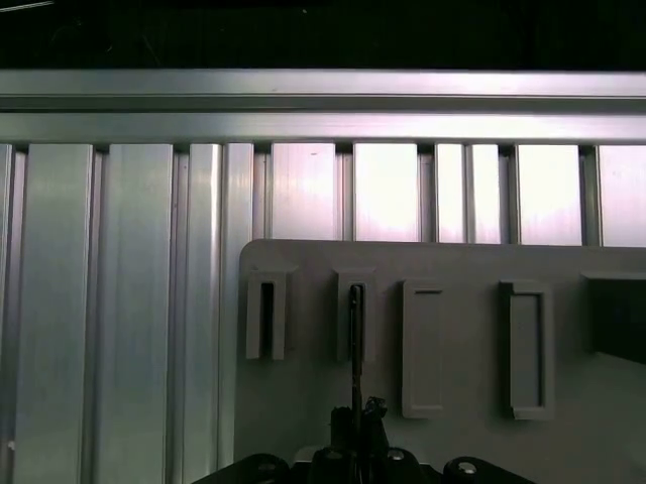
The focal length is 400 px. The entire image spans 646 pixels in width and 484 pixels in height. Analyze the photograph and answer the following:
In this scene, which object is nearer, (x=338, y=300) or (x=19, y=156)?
(x=338, y=300)

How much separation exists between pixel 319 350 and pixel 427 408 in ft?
0.172

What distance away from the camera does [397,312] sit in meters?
0.181

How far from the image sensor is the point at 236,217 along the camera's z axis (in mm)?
191

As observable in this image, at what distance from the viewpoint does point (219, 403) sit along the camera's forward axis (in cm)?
18.5

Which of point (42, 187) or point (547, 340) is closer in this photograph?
point (547, 340)

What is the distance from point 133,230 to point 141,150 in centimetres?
3.9

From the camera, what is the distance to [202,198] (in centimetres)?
19.2

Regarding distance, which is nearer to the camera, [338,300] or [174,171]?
[338,300]

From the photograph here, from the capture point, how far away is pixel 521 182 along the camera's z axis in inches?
7.59

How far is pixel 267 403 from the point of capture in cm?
17.9

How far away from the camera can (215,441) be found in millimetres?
184

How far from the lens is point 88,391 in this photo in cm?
18.5

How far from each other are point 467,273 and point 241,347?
109mm

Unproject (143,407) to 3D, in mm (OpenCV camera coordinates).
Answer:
(-84, 75, 185)

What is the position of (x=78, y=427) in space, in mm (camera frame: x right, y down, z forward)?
(-114, 84, 184)

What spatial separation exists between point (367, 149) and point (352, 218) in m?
0.034

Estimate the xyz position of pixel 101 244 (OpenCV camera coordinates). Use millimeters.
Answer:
(-106, -1, 190)

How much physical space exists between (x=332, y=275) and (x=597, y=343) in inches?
4.86

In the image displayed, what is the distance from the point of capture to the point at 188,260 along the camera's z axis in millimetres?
190

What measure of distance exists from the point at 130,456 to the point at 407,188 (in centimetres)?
18.1
